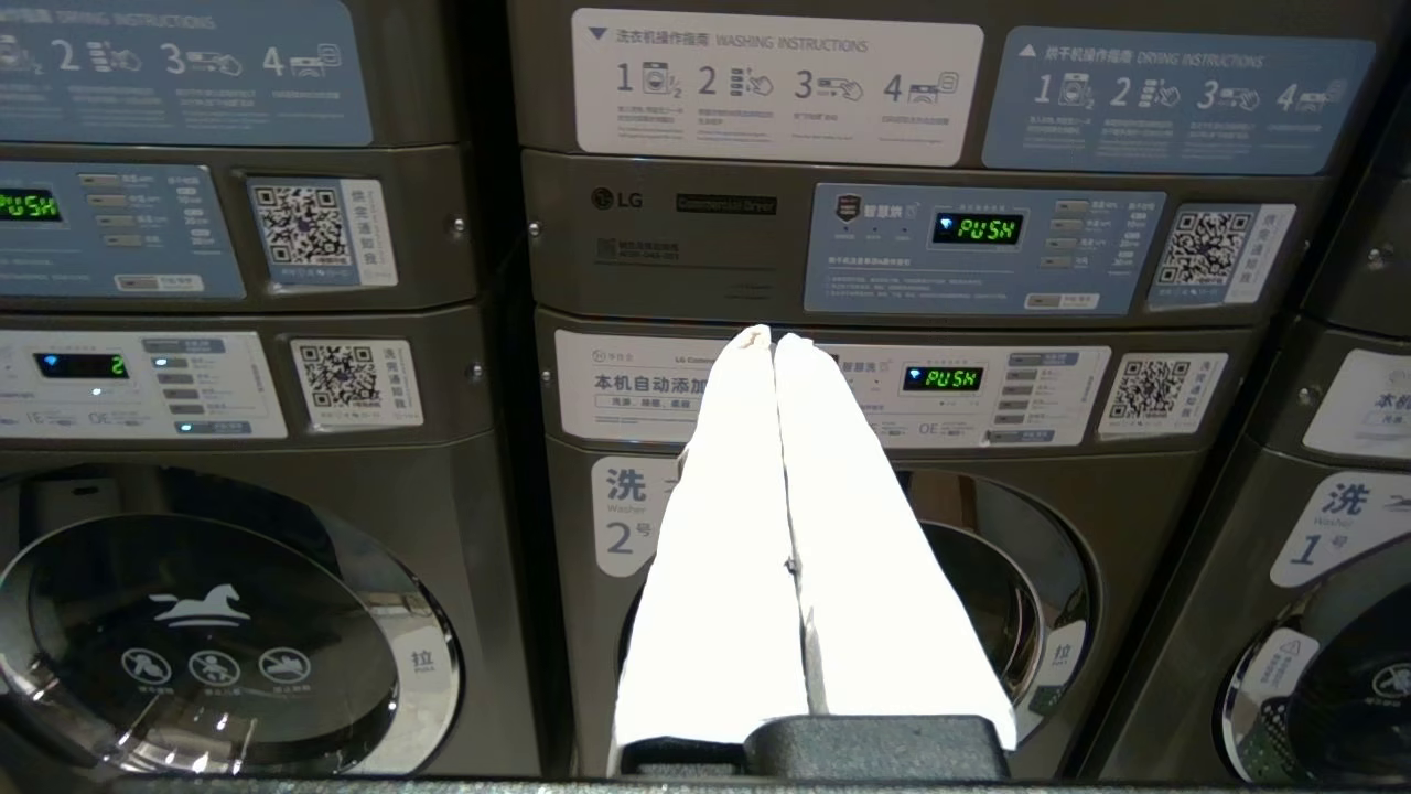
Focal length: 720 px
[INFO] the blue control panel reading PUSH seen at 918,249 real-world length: 280 millimeters
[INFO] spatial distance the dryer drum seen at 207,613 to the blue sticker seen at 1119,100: 979 millimeters
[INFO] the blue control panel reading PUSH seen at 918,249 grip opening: 103 millimeters
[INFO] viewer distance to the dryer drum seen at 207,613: 767 millimeters
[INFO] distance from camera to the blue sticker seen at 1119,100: 525 millimeters
